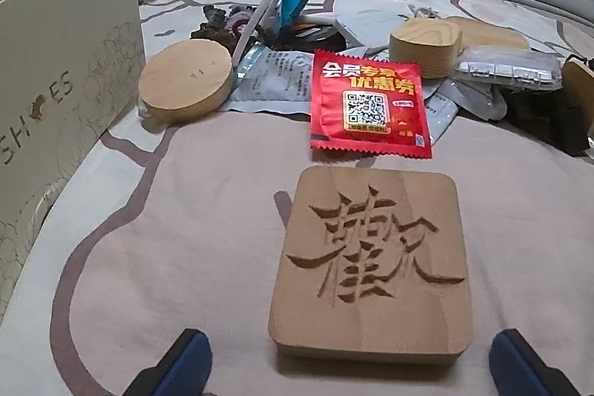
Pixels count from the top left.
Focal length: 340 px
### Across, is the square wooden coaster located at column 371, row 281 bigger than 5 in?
No

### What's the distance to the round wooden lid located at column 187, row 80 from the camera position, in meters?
Roughly 0.183 m

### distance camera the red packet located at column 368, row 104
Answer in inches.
Roughly 6.5 in

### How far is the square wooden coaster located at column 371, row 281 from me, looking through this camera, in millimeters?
Roughly 107 mm

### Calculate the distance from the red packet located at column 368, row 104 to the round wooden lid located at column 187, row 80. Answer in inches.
Roughly 4.7 in

